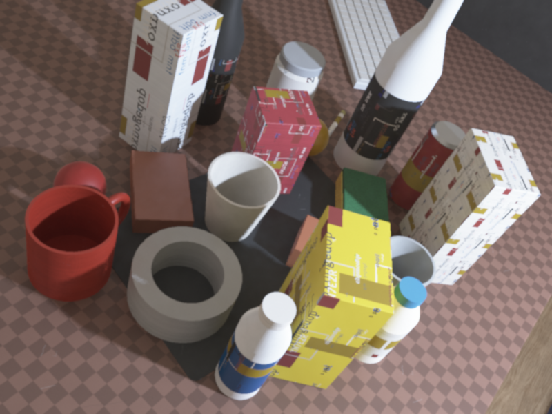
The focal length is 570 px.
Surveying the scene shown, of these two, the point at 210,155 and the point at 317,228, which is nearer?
the point at 317,228

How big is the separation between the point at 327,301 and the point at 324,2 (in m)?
0.82

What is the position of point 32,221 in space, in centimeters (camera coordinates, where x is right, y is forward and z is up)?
(-23.8, 56.1, -1.4)

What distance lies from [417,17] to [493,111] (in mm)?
290

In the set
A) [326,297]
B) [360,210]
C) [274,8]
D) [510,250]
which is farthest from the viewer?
[274,8]

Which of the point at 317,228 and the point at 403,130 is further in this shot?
the point at 403,130

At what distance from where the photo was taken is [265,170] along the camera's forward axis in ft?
2.24

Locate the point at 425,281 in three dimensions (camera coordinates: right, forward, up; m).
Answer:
(0.173, 0.663, -0.086)

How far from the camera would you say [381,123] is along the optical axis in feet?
2.50

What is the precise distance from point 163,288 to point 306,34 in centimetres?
61.0

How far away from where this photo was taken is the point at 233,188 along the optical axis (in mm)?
710

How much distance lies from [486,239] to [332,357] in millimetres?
257

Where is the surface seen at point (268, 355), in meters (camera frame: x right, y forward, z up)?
(-0.006, 0.500, -0.129)

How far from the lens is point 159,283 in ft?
2.06

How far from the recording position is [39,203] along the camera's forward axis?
0.56 meters

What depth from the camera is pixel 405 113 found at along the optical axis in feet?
2.46

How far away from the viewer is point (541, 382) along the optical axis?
175.1 centimetres

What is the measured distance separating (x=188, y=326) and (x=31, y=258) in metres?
0.16

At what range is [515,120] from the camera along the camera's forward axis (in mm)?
1073

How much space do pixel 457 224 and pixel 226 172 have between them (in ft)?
0.91

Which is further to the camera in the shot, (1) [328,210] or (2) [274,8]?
(2) [274,8]

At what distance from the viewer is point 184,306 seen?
56.6cm

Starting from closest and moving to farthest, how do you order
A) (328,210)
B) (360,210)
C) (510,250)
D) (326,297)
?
(326,297) → (328,210) → (360,210) → (510,250)
